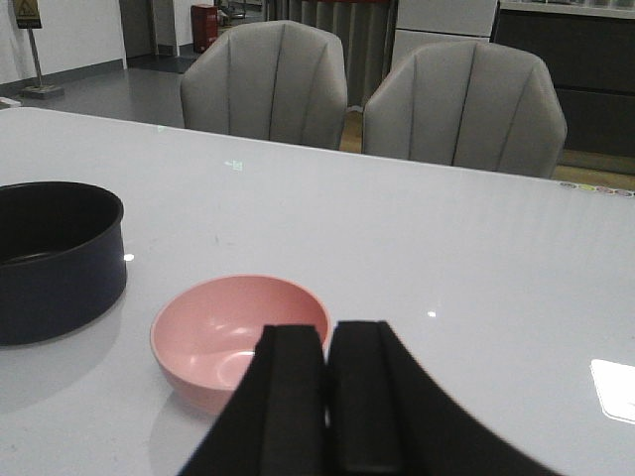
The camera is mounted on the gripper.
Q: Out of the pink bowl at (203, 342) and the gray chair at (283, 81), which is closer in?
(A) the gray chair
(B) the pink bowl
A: B
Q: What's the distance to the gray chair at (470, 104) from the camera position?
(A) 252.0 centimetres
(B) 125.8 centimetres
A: B
